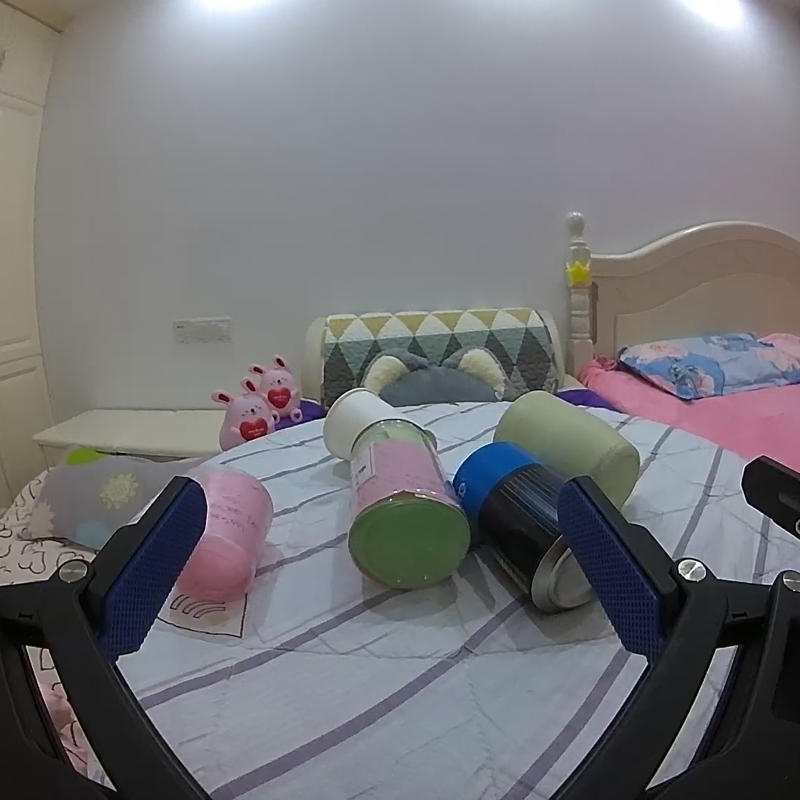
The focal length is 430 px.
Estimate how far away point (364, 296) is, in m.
1.34
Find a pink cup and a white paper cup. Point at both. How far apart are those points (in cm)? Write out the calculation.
Pink cup: pixel (217, 573), depth ≈ 19.7 cm
White paper cup: pixel (359, 408), depth ≈ 37.5 cm
Gap across the image ≈ 10.0 cm
Depth gap = 37.5 - 19.7 = 17.8 cm
Straight-line distance = √(gap across the image² + depth gap²) = √(10.0² + 17.8²) = 20.4 cm
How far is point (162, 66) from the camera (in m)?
1.23
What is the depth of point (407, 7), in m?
1.12
